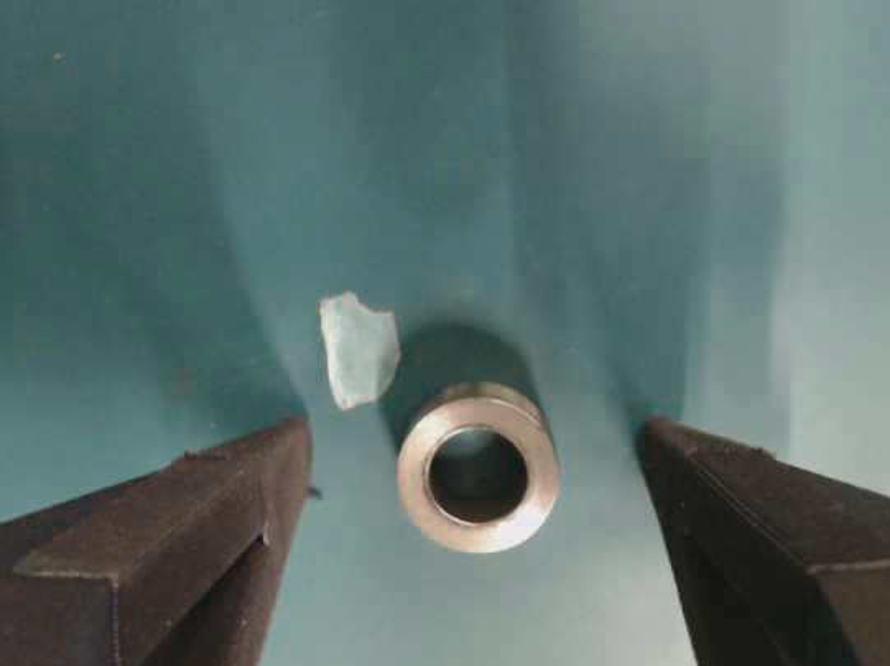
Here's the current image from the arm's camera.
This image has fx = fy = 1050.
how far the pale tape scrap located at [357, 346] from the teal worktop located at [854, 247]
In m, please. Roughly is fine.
0.08 m
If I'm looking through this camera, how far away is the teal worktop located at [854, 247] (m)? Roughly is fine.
0.17 m
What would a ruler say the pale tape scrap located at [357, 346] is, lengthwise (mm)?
18 mm
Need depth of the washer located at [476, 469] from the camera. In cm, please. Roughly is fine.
17 cm
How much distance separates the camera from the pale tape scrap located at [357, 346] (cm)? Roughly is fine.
17 cm
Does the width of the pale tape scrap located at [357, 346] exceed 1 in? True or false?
false
